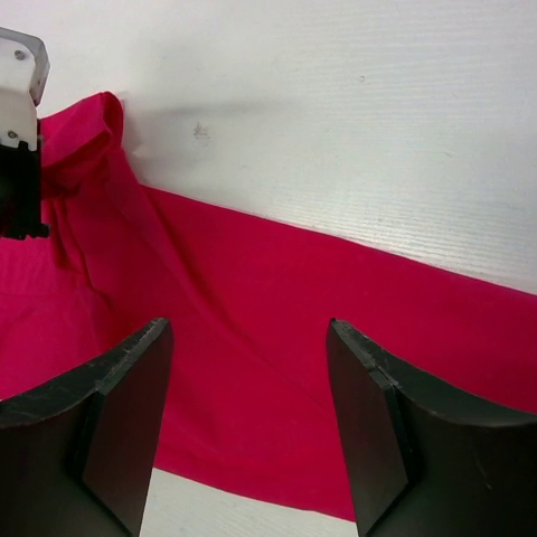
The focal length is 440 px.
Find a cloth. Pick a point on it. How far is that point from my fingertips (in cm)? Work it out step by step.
Where the fingertips would meet: pixel (246, 328), depth ≈ 14.9 cm
Cloth: pixel (248, 288), depth ≈ 34.2 cm
Forward = object depth - fingertip depth = 34.2 - 14.9 = 19.3 cm
Right of the fingertips ≈ 0.2 cm
Down from the fingertips ≈ -0.4 cm
Distance = sqrt(forward^2 + right^2 + down^2) = sqrt(19.3^2 + 0.2^2 + (-0.4)^2) = 19.3 cm
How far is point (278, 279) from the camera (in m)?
0.33
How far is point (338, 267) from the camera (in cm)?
31.0
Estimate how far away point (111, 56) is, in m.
0.44
